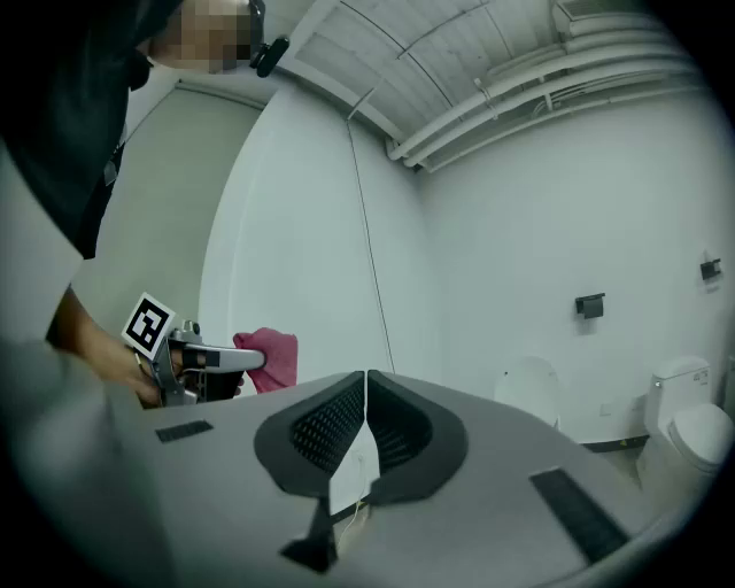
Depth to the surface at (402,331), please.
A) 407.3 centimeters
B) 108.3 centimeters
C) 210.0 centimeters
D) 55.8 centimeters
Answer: B
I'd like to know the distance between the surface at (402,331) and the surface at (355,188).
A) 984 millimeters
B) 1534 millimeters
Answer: A
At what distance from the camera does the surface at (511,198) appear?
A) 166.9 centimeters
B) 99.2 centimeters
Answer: B
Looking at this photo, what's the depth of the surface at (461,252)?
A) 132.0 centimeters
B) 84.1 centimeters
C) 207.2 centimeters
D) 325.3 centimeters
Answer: A
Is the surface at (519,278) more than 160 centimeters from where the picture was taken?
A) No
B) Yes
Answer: A
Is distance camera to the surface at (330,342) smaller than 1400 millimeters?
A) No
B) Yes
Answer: B
